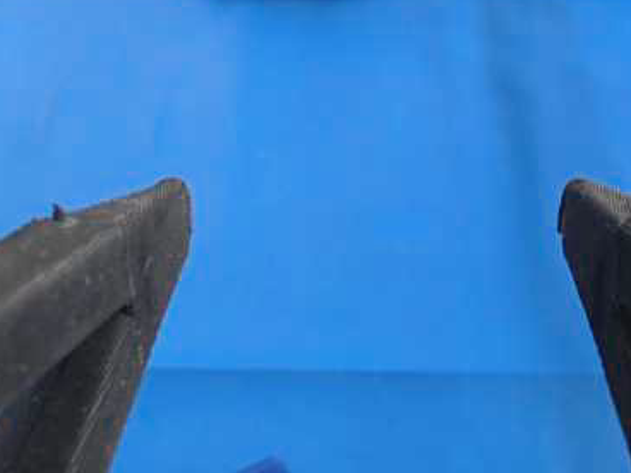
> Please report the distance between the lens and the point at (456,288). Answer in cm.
Depth: 48.7 centimeters.
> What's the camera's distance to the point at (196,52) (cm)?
Looks like 57.5 centimeters.
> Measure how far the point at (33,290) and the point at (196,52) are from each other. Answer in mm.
Around 474 millimeters.
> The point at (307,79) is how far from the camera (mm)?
That's 565 millimeters.
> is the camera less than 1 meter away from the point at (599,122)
yes
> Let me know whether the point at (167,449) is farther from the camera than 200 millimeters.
yes
